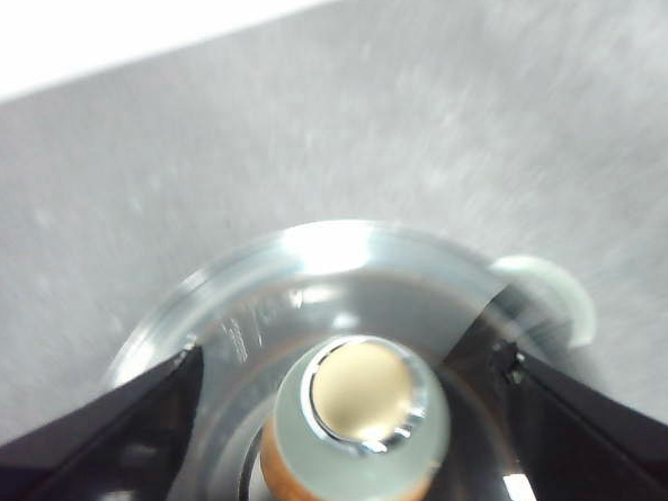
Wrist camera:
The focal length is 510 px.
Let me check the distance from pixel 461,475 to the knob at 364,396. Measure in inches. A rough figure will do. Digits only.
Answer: 7
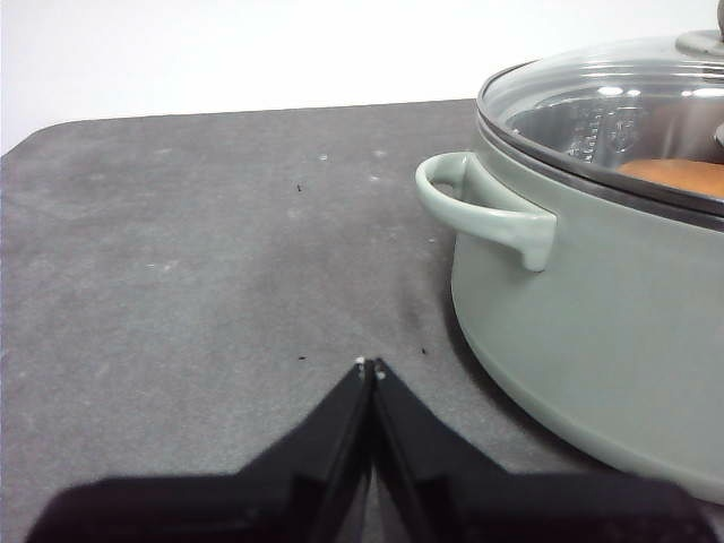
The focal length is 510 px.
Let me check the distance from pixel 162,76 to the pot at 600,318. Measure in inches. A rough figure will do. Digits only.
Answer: 27
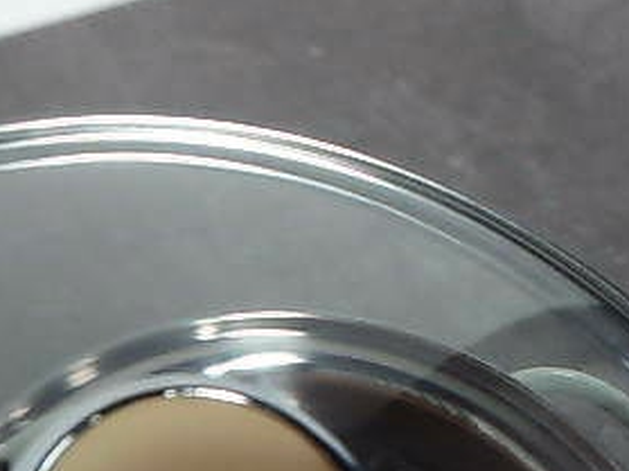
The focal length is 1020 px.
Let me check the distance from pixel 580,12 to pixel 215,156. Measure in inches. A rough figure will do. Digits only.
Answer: 25
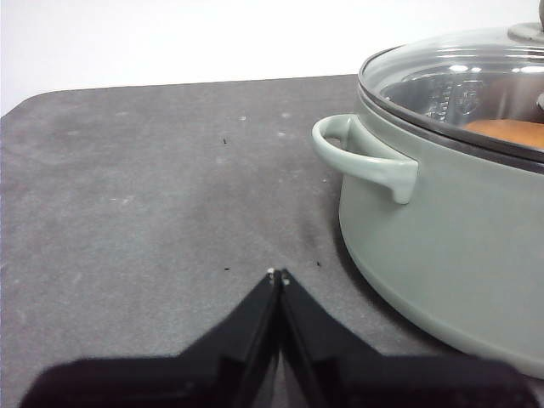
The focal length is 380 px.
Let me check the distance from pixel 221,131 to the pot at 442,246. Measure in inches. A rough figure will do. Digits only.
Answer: 16
